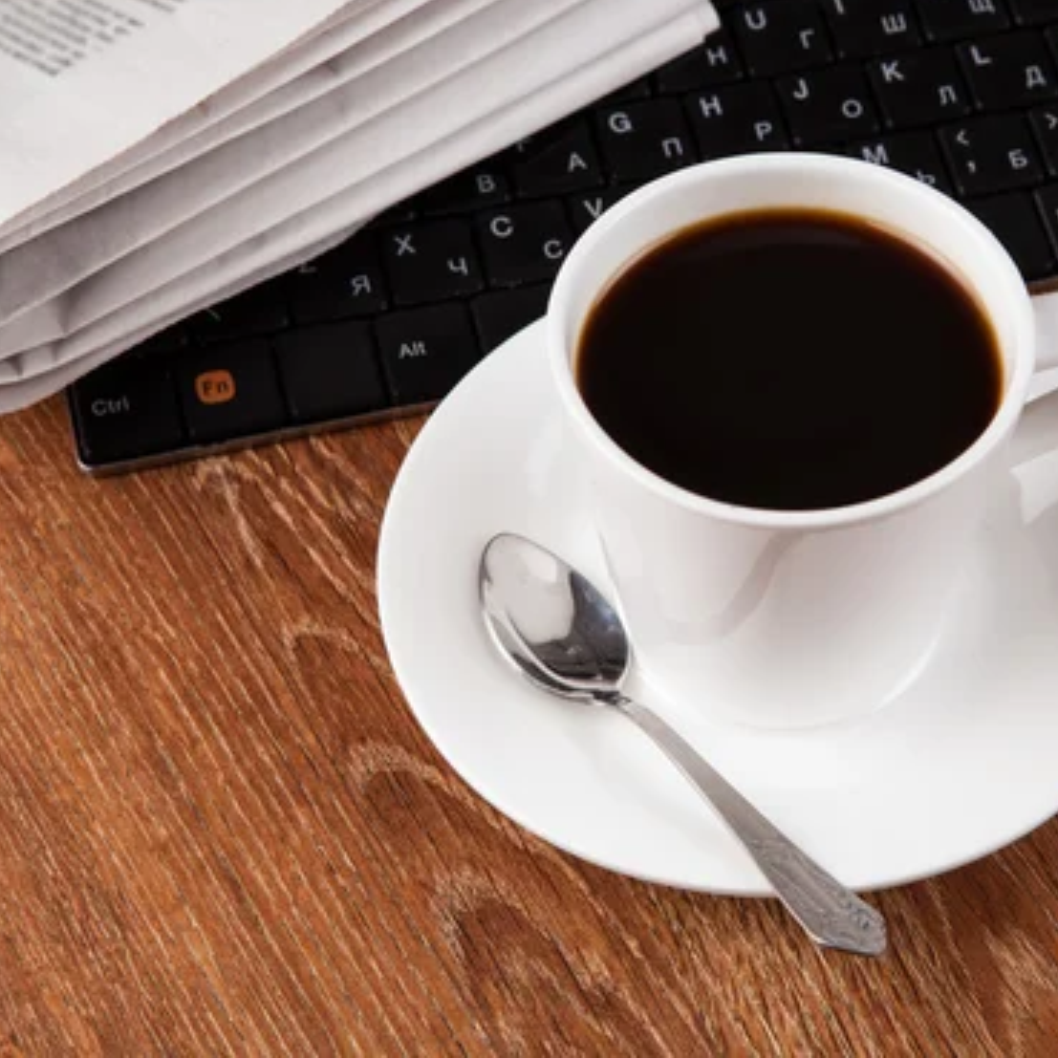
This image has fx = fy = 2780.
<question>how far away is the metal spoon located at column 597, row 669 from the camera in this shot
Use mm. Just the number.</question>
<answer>499</answer>
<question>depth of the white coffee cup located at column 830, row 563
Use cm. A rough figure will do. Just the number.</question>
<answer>46</answer>
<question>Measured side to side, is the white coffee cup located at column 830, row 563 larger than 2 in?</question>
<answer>yes</answer>
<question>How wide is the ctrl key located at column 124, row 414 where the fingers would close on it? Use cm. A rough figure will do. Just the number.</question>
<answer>2</answer>
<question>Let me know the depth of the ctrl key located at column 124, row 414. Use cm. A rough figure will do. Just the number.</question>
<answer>54</answer>
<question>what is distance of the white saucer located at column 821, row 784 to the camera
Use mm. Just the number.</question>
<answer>486</answer>
